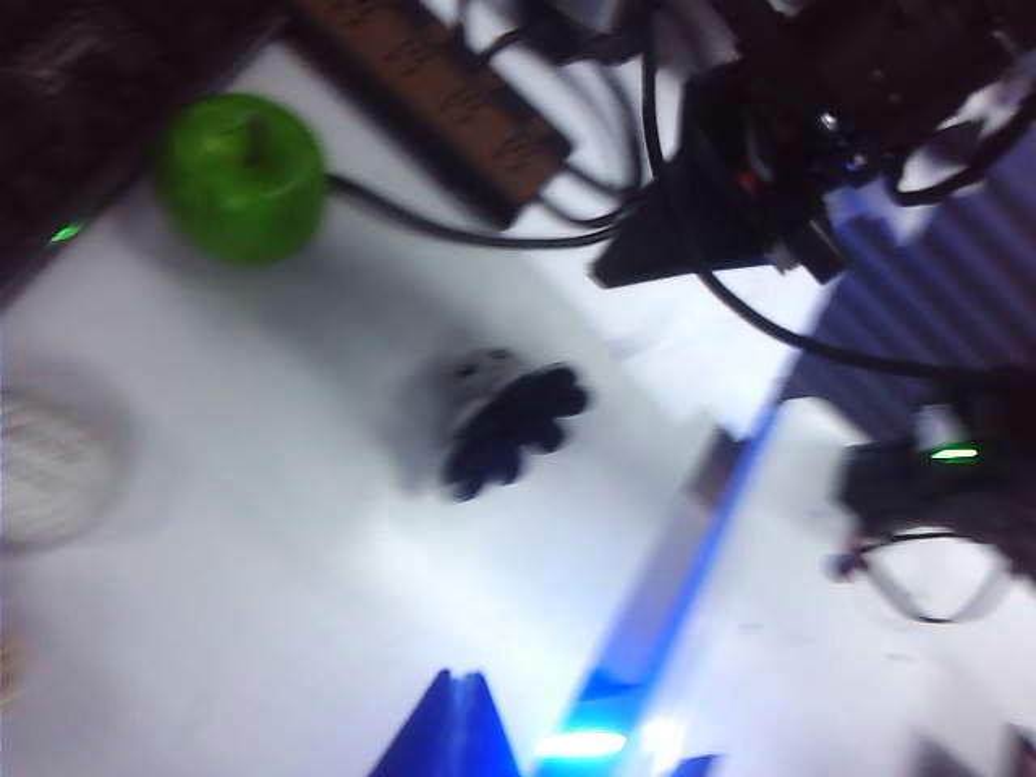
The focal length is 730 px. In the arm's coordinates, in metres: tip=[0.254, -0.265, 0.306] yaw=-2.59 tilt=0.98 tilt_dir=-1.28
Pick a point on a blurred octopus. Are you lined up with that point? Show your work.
Blurred octopus: pixel (494, 423)
Going straight down, the gripper lands at: (279, 711)
Error right in the picture: about 0.080 m
Error up in the picture: about 0.138 m
Picture right, in the arm's axes = (cos(yaw), sin(yaw)) = (cos(-2.59), sin(-2.59)) = (-0.852, -0.524)
Picture up, in the arm's axes = (-sin(yaw), cos(yaw)) = (0.524, -0.852)
Move = error right * picture right + error up * picture up = 0.080 * (-0.852, -0.524) + 0.138 * (0.524, -0.852) = (0.004, -0.159) m
Target = tip + move = (0.254, -0.265) + (0.004, -0.159) = (0.258, -0.424) m
Length of the move = sqrt(0.004^2 + (-0.159)^2) = 0.159 m
Lined up (within 0.02 m)? 0.159 >= 0.02, so no
